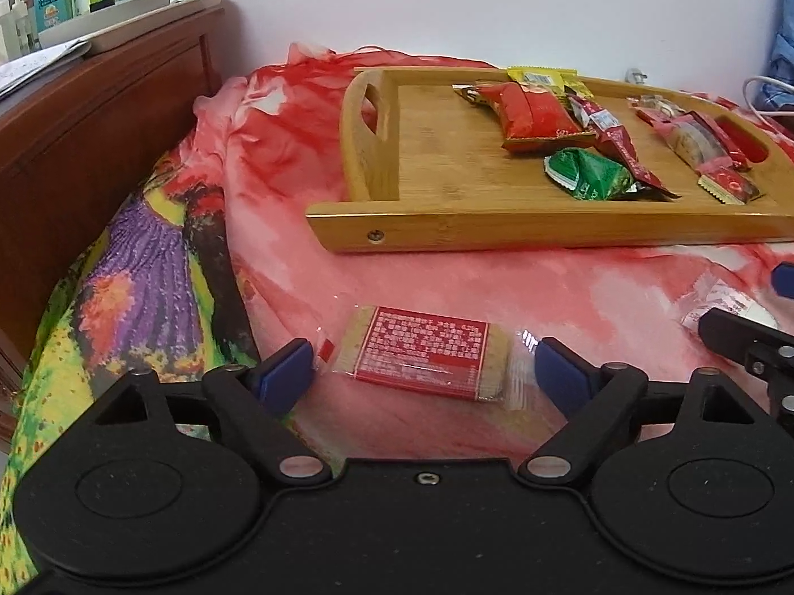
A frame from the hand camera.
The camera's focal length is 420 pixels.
Question: Width of the red label at <416, 351> greater than 10 centimetres?
Options: Yes | No
Answer: No

Question: Which is closest to the camera between the bed cover and the red label at <416, 351>?
Options: the red label | the bed cover
Answer: the red label

